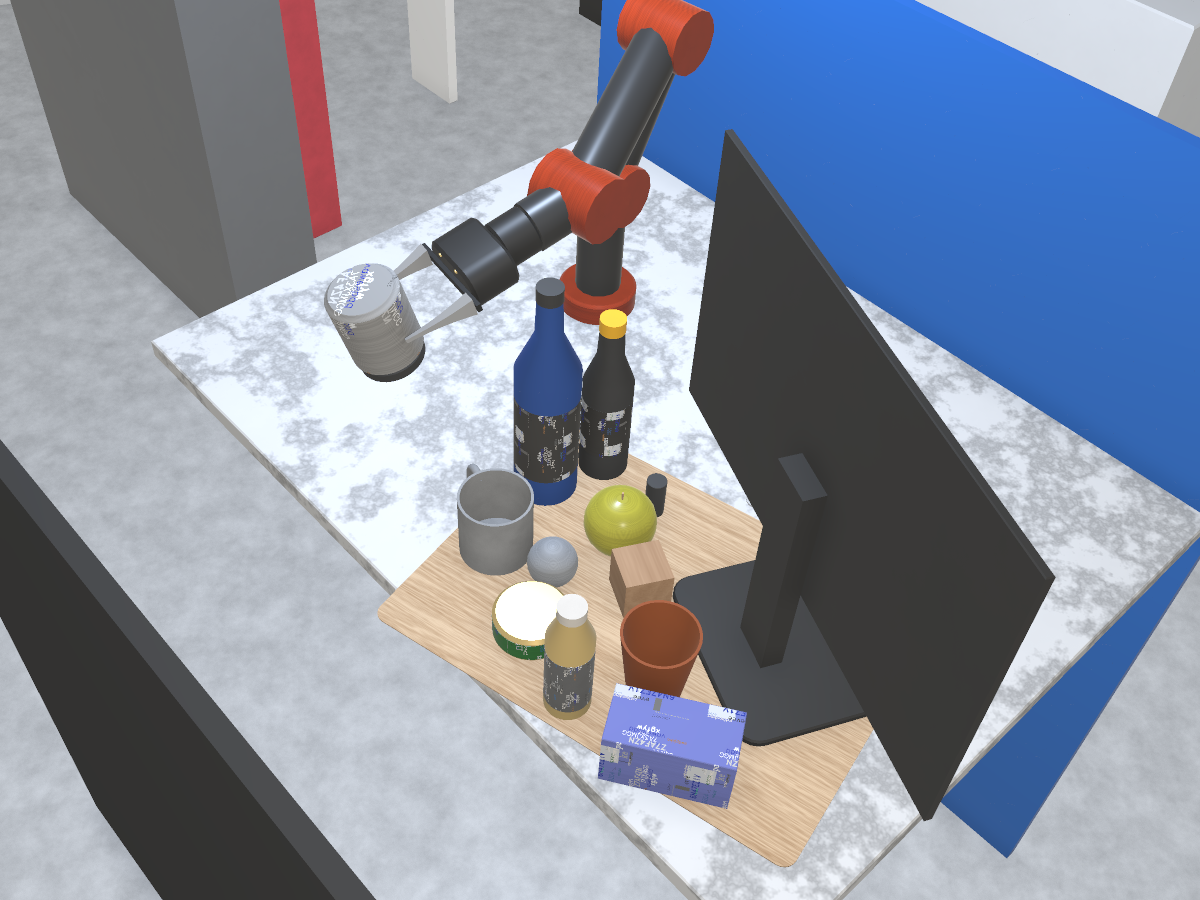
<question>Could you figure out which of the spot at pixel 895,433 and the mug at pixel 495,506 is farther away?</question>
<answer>The mug at pixel 495,506 is the more distant one.</answer>
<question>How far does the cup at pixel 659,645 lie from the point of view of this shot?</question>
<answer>Roughly 1.31m.</answer>
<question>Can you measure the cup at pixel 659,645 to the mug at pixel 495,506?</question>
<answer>About 0.27m, straight-line.</answer>
